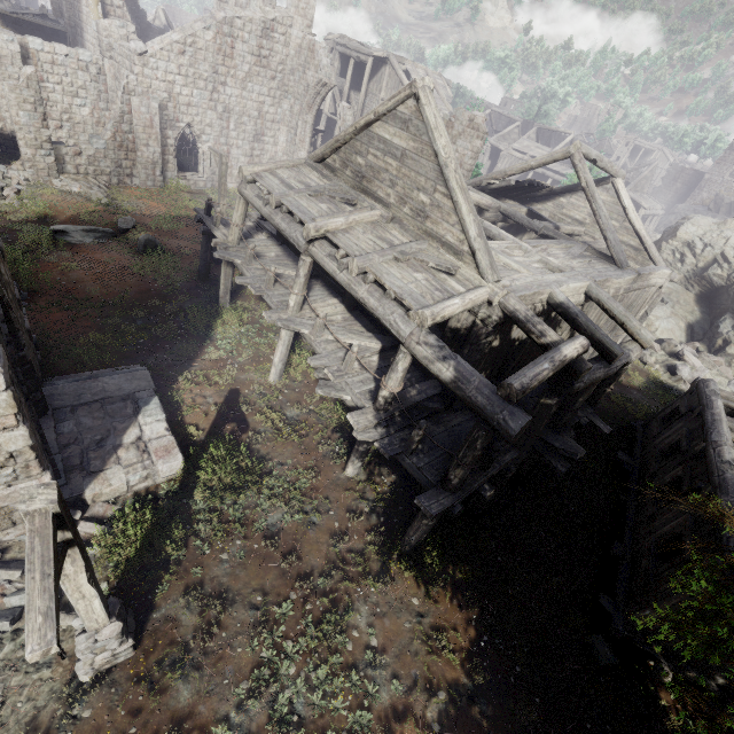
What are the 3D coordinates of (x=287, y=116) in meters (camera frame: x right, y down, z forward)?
(-5.66, -17.79, 26.05)

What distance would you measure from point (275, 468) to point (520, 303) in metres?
7.48

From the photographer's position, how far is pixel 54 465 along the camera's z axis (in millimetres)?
7418

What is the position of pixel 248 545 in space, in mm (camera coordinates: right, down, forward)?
(-2689, 4039, 8312)

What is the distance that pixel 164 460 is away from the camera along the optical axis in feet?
28.6

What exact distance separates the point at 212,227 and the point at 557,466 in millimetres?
13865

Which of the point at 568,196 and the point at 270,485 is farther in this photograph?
the point at 568,196

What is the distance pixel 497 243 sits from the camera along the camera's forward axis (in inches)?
464

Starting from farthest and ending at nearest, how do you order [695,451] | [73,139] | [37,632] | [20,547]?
1. [73,139]
2. [695,451]
3. [20,547]
4. [37,632]

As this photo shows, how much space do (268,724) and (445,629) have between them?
3789 mm

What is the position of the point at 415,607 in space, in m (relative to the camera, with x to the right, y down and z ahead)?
(1.08, 5.30, 8.10)

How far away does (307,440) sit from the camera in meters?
11.0

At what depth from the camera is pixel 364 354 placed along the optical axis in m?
10.4

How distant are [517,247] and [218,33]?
22181mm

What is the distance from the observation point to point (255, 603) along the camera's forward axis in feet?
24.5

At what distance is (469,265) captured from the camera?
902cm

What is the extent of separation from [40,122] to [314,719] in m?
27.1

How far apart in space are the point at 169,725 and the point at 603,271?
54.6 feet

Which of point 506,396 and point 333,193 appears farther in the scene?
point 333,193

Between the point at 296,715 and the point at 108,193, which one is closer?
the point at 296,715

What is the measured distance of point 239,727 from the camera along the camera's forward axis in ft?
19.9

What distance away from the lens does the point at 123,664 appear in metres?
6.34

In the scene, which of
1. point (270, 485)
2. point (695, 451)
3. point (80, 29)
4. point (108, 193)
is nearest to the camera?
point (270, 485)
